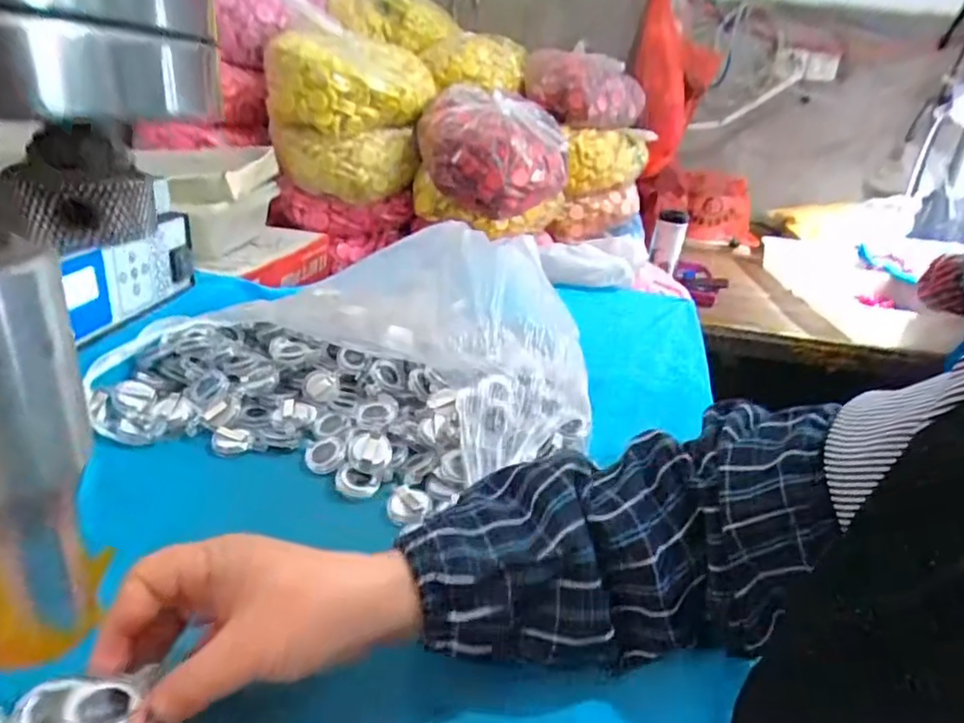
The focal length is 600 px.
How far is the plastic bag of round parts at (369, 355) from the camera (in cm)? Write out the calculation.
Opposite edges: (96, 435), (548, 278)
Real size ≈ 44.4 cm
Size in the image = √((548 - 96)² + (435 - 278)²) = 478 px
Depth = focal length · real size / size in the image = 600 · 44.4 / 478 = 55.7 cm
